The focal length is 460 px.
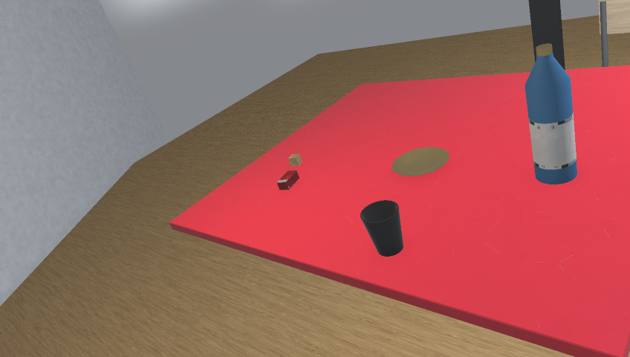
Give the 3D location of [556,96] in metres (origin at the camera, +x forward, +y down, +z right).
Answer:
(0.949, -0.170, 0.500)

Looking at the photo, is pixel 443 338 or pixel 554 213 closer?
pixel 554 213

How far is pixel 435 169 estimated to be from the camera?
125.0 centimetres

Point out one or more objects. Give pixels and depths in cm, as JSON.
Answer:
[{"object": "box", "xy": [287, 180], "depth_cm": 145.1}, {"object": "cup", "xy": [385, 230], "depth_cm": 96.8}, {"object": "plate", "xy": [420, 161], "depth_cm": 133.3}, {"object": "bottle", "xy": [551, 119], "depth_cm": 97.4}]

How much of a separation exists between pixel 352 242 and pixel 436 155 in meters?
0.41

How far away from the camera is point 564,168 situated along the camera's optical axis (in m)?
1.02

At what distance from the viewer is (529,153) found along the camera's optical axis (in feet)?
3.92

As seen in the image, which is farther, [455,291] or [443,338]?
[443,338]

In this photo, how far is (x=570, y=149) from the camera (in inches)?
39.66

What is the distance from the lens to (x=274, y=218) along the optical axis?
1.32 m

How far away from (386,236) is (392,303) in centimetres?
120.5

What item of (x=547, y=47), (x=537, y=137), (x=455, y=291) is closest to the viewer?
(x=455, y=291)

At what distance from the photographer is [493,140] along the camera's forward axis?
131.3 cm

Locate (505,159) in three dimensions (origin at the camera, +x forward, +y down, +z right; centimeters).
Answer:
(120.7, -5.0, 50.3)

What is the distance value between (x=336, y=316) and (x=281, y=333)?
0.888ft

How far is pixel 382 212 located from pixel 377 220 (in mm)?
24

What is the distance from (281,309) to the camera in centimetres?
228.8

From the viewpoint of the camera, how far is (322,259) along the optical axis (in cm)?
107.9
